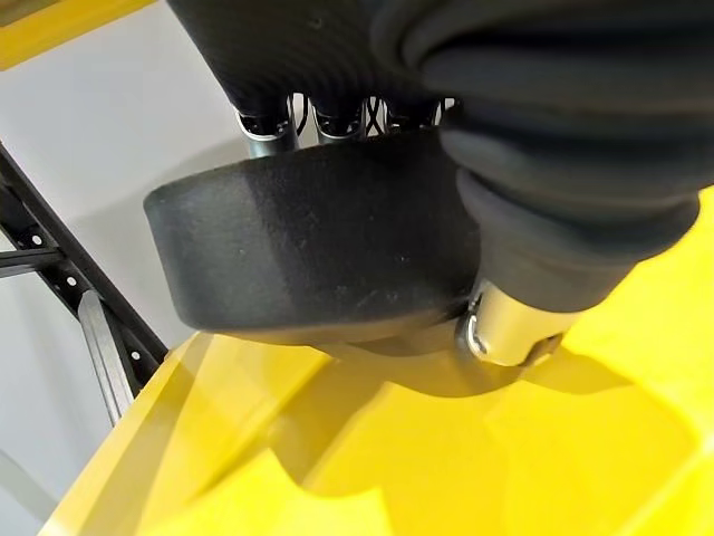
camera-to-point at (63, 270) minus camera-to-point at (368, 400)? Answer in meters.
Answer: 0.305 metres
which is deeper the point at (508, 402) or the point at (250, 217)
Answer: The point at (508, 402)
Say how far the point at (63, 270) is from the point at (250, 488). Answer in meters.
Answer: 0.476 metres
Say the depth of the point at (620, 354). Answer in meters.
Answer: 0.128 metres
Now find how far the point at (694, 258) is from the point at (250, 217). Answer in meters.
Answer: 0.172 metres
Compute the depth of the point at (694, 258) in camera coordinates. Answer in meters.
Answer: 0.142 metres
